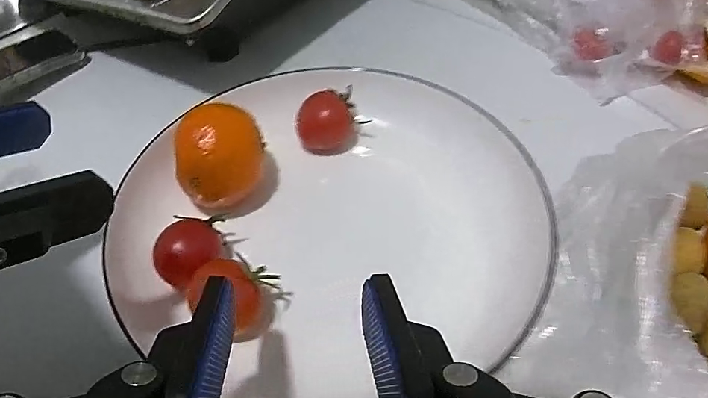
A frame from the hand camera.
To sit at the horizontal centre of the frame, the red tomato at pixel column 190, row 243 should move right.
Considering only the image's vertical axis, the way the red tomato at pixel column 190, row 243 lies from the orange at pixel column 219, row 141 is down.
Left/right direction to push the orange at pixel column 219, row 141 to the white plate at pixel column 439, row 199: right.
